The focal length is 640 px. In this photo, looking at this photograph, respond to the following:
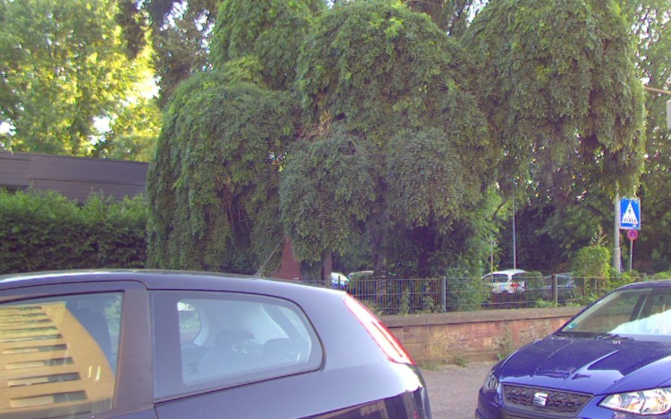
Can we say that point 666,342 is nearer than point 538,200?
Yes

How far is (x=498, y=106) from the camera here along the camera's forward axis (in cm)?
947

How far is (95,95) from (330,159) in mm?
39159

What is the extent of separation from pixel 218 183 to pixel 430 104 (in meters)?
3.39

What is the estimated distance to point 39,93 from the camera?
42821 millimetres

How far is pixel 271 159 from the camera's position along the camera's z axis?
999 cm

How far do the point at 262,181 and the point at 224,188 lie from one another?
0.83m

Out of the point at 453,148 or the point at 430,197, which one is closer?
the point at 430,197

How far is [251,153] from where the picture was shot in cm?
973

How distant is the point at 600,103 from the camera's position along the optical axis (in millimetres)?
8894

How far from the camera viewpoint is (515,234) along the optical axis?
130 ft

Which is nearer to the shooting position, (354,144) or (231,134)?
(354,144)

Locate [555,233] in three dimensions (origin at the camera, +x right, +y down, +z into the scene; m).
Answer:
(12.72, 1.30, 36.94)

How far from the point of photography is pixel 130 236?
14.6m

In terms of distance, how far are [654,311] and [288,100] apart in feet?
20.7

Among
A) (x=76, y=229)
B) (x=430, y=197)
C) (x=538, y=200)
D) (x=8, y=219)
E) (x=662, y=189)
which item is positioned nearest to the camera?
(x=430, y=197)

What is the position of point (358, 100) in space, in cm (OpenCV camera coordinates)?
(33, -150, 939)

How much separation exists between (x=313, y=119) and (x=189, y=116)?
1.89 m

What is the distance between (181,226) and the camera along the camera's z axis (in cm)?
1013

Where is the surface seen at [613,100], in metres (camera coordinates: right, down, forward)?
(3.87, -1.44, 8.98)

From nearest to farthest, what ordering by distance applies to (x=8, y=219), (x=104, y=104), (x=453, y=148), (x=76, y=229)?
1. (x=453, y=148)
2. (x=8, y=219)
3. (x=76, y=229)
4. (x=104, y=104)

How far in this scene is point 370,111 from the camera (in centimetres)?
934

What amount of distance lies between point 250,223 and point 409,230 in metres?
3.10
